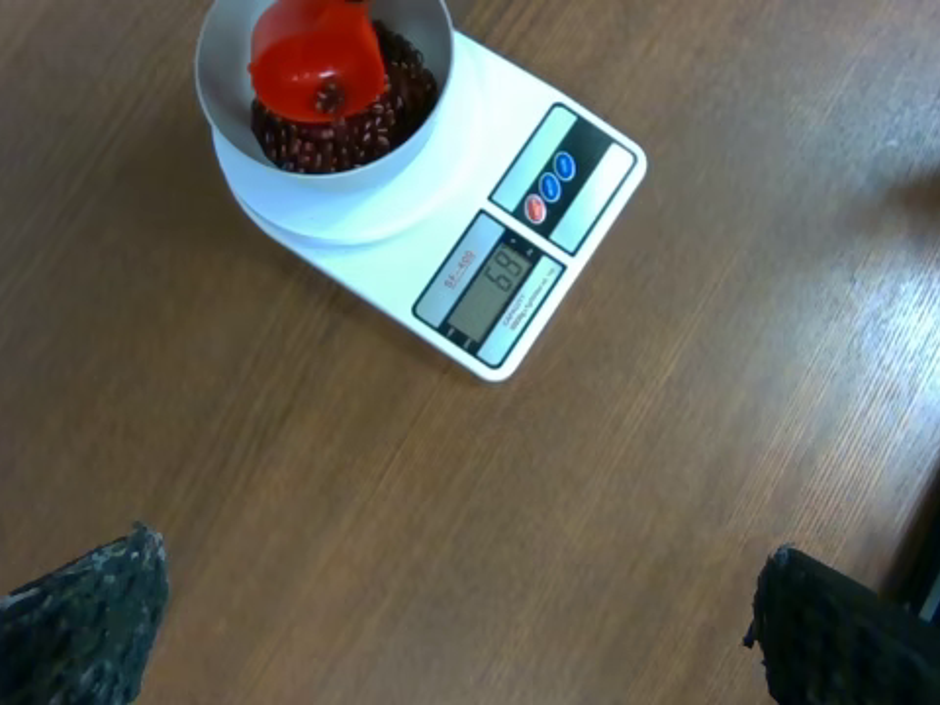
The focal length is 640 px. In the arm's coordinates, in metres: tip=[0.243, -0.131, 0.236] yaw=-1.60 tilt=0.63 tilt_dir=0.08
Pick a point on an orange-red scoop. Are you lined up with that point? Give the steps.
Orange-red scoop: pixel (320, 75)
Spot straight below the gripper: (505, 494)
Gap right in the picture ≈ -0.082 m
Gap up in the picture ≈ 0.190 m
Picture right, in the arm's axes = (cos(yaw), sin(yaw)) = (cos(-1.60), sin(-1.60)) = (-0.029, -1.000)
Picture up, in the arm's axes = (-sin(yaw), cos(yaw)) = (1.000, -0.029)
Move = gap right × picture right + gap up × picture up = -0.082 × (-0.029, -1.000) + 0.190 × (1.000, -0.029) = (0.192, 0.076) m
New position = tip + move = (0.243, -0.131) + (0.192, 0.076) = (0.435, -0.055) m
Distance to move = √(0.192² + 0.076²) = 0.206 m
Lined up (within 0.02 m)? 0.206 ≥ 0.02, so no
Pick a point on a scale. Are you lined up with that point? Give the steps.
Scale: pixel (459, 243)
Spot straight below the gripper: (505, 494)
Gap right in the picture ≈ -0.024 m
Gap up in the picture ≈ 0.130 m
Picture right, in the arm's axes = (cos(yaw), sin(yaw)) = (cos(-1.60), sin(-1.60)) = (-0.029, -1.000)
Picture up, in the arm's axes = (-sin(yaw), cos(yaw)) = (1.000, -0.029)
Move = gap right × picture right + gap up × picture up = -0.024 × (-0.029, -1.000) + 0.130 × (1.000, -0.029) = (0.131, 0.020) m
New position = tip + move = (0.243, -0.131) + (0.131, 0.020) = (0.374, -0.111) m
Distance to move = √(0.131² + 0.020²) = 0.133 m
Lined up (within 0.02 m)? 0.133 ≥ 0.02, so no
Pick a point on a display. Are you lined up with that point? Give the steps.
Display: pixel (502, 275)
Spot straight below the gripper: (505, 494)
Gap right in the picture ≈ 0.000 m
Gap up in the picture ≈ 0.114 m
Picture right, in the arm's axes = (cos(yaw), sin(yaw)) = (cos(-1.60), sin(-1.60)) = (-0.029, -1.000)
Picture up, in the arm's axes = (-sin(yaw), cos(yaw)) = (1.000, -0.029)
Move = gap right × picture right + gap up × picture up = 0.000 × (-0.029, -1.000) + 0.114 × (1.000, -0.029) = (0.114, -0.003) m
New position = tip + move = (0.243, -0.131) + (0.114, -0.003) = (0.357, -0.134) m
Distance to move = √(0.114² + (-0.003)²) = 0.114 m
Lined up (within 0.02 m)? 0.114 ≥ 0.02, so no
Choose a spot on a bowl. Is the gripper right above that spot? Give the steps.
Bowl: pixel (224, 30)
Spot straight below the gripper: (505, 494)
Gap right in the picture ≈ -0.132 m
Gap up in the picture ≈ 0.219 m
Picture right, in the arm's axes = (cos(yaw), sin(yaw)) = (cos(-1.60), sin(-1.60)) = (-0.029, -1.000)
Picture up, in the arm's axes = (-sin(yaw), cos(yaw)) = (1.000, -0.029)
Move = gap right × picture right + gap up × picture up = -0.132 × (-0.029, -1.000) + 0.219 × (1.000, -0.029) = (0.223, 0.126) m
New position = tip + move = (0.243, -0.131) + (0.223, 0.126) = (0.466, -0.005) m
Distance to move = √(0.223² + 0.126²) = 0.256 m
Lined up (within 0.02 m)? 0.256 ≥ 0.02, so no
